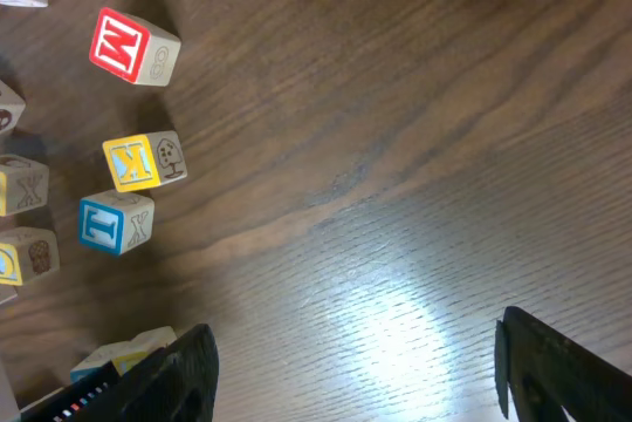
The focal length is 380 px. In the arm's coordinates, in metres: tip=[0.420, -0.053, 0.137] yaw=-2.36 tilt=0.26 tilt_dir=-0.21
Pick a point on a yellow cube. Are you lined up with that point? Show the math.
Yellow cube: pixel (144, 156)
Spot straight below the gripper: (382, 216)
Error right in the image: about -0.133 m
Error up in the image: about 0.038 m
Image right, in the arm's axes = (cos(yaw), sin(yaw)) = (cos(-2.36), sin(-2.36)) = (-0.710, -0.704)
Image up, in the arm's axes = (-sin(yaw), cos(yaw)) = (0.704, -0.710)
Move = error right * image right + error up * image up = -0.133 * (-0.710, -0.704) + 0.038 * (0.704, -0.710) = (0.121, 0.067) m
New position = tip + move = (0.420, -0.053) + (0.121, 0.067) = (0.541, 0.014) m
Length of the move = sqrt(0.121^2 + 0.067^2) = 0.138 m
Lined up (within 0.02 m)? 0.138 >= 0.02, so no
